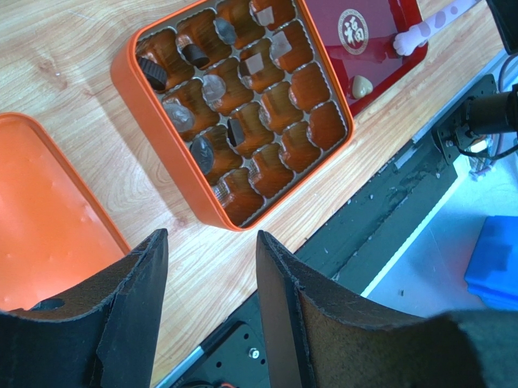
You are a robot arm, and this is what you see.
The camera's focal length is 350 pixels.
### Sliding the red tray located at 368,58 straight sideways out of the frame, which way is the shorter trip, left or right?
Right.

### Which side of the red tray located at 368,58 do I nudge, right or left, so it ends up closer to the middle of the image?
Right.

